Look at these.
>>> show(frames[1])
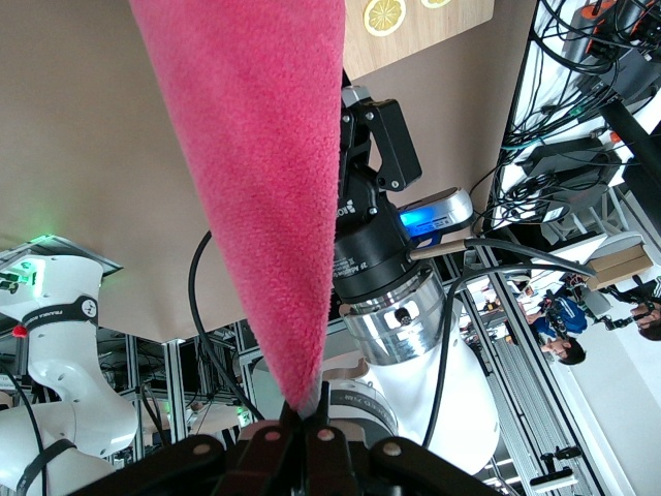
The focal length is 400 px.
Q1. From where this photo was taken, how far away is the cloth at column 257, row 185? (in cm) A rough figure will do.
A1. 14 cm

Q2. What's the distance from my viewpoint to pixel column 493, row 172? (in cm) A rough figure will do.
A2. 104 cm

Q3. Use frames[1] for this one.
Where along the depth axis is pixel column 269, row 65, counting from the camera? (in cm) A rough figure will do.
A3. 14 cm

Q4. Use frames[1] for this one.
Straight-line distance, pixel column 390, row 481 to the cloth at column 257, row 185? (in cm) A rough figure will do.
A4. 10 cm

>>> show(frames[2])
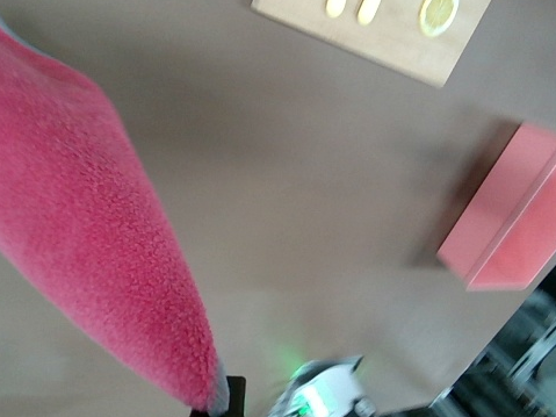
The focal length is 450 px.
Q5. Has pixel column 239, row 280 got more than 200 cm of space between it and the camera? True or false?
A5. False

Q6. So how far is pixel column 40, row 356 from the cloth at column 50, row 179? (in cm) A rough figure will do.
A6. 58 cm

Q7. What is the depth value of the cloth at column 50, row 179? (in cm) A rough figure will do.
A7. 15 cm

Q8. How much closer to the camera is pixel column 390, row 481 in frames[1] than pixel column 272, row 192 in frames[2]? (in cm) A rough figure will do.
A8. 56 cm

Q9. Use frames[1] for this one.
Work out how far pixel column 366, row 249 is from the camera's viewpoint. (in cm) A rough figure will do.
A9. 29 cm

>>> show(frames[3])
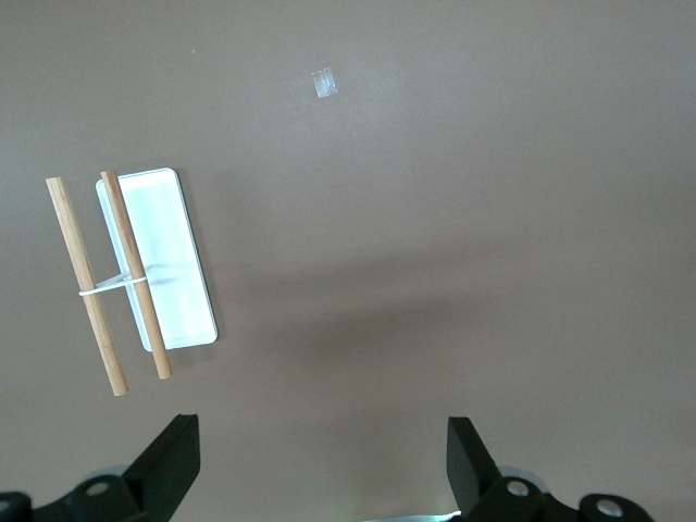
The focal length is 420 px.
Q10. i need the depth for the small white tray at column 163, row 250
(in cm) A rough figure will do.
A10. 56 cm

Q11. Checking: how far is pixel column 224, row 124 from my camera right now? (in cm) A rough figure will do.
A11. 53 cm

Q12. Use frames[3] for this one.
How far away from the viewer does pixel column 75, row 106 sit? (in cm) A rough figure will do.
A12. 53 cm

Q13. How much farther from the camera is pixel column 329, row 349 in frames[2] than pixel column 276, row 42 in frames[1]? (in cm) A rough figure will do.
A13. 86 cm

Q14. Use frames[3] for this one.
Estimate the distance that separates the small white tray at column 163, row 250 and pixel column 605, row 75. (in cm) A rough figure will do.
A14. 60 cm

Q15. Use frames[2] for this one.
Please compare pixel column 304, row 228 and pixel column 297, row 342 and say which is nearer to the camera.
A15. Pixel column 304, row 228

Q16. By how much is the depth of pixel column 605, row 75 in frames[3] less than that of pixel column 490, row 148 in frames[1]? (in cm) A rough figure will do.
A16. 44 cm

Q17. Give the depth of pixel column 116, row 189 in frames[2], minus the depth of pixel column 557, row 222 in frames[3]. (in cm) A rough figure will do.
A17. -39 cm

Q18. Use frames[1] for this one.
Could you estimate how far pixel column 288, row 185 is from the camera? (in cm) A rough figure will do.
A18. 14 cm

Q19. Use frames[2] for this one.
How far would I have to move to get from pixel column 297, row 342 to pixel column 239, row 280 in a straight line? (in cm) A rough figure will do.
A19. 27 cm

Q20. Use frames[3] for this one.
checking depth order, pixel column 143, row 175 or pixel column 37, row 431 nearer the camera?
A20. Pixel column 143, row 175

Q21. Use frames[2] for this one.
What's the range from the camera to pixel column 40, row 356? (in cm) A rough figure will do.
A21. 61 cm

